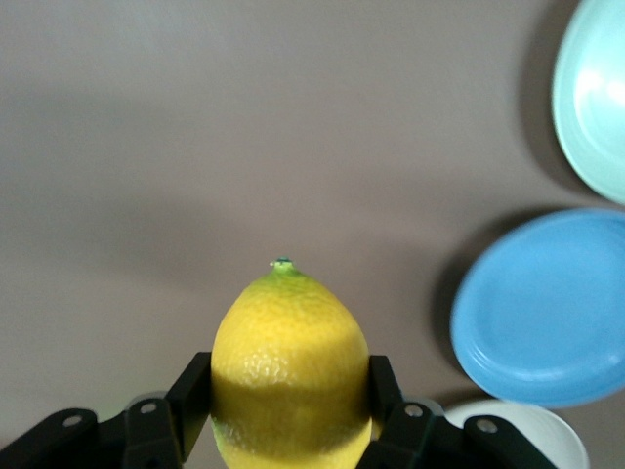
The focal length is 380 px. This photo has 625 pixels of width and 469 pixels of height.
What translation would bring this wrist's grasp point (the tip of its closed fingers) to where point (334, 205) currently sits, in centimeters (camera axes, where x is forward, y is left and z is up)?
(15.8, -2.6, 9.0)

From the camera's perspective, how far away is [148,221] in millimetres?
329

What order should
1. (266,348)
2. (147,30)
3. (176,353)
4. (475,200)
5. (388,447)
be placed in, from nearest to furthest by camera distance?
1. (388,447)
2. (266,348)
3. (147,30)
4. (475,200)
5. (176,353)

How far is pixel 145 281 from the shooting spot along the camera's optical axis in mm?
349

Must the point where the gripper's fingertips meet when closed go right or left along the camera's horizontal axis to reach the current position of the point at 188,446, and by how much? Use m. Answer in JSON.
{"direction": "left", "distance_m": 0.032}

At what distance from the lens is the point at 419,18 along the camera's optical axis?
0.902ft

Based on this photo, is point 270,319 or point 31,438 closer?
point 31,438

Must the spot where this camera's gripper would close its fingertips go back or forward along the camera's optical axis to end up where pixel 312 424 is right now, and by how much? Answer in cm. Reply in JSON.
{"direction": "back", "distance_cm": 4.2}

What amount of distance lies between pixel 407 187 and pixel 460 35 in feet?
0.387

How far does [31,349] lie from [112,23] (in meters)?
0.315

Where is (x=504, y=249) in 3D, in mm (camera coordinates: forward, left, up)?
(324, -162, -9)

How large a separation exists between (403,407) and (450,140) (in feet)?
0.799

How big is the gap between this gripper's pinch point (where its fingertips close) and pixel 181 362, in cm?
25.6

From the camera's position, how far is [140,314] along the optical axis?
14.17 inches

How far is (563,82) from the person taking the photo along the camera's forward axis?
0.924 ft

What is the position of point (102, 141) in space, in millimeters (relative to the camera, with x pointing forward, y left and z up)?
(307, 174, 80)

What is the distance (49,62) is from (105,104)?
0.049m

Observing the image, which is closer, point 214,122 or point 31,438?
point 31,438

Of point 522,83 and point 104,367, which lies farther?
point 104,367

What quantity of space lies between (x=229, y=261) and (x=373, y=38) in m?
0.216

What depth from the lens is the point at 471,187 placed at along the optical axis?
316mm

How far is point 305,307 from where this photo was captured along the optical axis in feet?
0.450

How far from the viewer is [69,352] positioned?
0.376 metres

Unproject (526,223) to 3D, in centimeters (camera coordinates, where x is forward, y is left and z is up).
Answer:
(32.3, -18.1, 1.3)

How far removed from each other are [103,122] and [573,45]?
0.363m

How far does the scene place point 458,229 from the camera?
0.329 meters

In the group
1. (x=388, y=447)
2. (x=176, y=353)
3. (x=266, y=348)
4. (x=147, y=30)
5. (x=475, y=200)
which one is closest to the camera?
(x=388, y=447)
